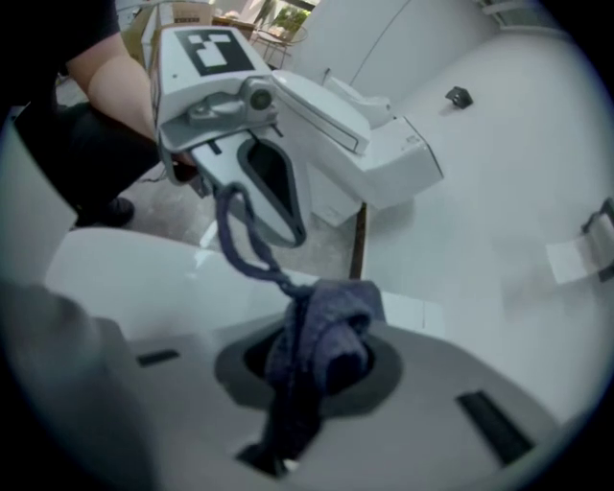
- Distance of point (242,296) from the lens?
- Approximately 95 millimeters
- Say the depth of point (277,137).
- Approximately 109 millimeters
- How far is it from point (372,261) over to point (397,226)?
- Approximately 230 millimeters
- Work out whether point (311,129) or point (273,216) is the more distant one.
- Point (311,129)
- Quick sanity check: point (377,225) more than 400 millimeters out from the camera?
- Yes
